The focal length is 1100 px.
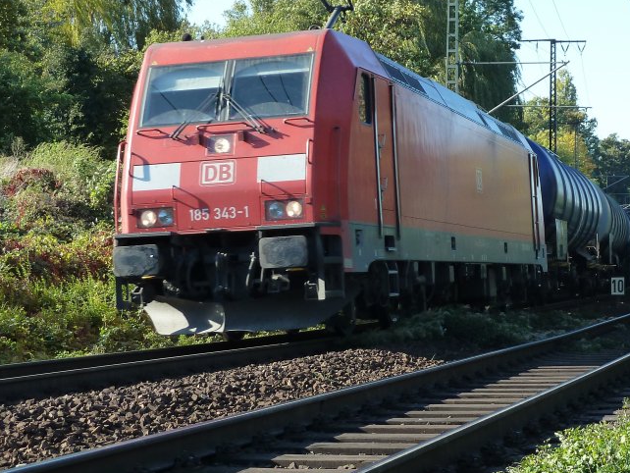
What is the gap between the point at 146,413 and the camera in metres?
8.18

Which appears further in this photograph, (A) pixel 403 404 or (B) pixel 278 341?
(B) pixel 278 341

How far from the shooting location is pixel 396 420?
27.1 feet

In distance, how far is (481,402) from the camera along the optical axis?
30.7ft

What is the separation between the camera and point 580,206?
1159 inches

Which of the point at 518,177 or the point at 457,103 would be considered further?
the point at 518,177

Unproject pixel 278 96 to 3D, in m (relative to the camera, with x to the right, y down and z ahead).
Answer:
(-0.42, -1.59, 12.56)

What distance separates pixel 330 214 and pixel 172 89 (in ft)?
8.47

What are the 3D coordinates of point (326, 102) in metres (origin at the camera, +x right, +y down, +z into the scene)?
(0.13, -1.50, 12.32)

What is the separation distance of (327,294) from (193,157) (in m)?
2.24

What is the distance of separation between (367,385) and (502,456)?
208cm

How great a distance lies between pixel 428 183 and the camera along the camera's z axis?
610 inches

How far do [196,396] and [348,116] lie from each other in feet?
15.3

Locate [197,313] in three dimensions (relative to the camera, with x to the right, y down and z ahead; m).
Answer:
(-1.37, 0.90, 13.08)

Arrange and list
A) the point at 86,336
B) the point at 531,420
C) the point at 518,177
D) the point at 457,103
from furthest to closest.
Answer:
the point at 518,177 > the point at 457,103 > the point at 86,336 > the point at 531,420

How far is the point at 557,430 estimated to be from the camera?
27.6ft

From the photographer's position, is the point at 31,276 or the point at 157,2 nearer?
the point at 31,276

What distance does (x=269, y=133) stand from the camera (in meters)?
12.4

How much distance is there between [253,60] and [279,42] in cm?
36

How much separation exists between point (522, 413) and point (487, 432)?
3.16 feet

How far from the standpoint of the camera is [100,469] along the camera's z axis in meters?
5.94

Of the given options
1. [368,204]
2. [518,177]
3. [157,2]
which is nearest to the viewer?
[368,204]

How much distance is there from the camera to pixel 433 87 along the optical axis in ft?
55.2
